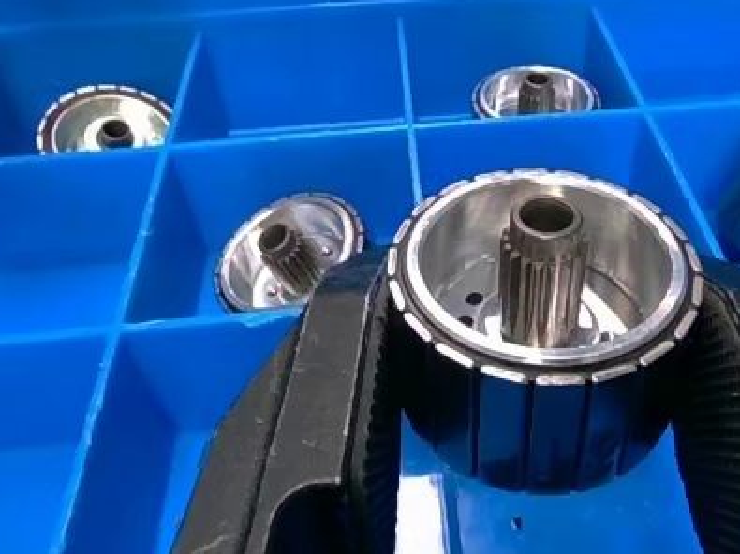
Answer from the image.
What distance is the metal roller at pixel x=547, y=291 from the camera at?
Maybe 0.079 m.

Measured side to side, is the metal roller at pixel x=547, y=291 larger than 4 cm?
no

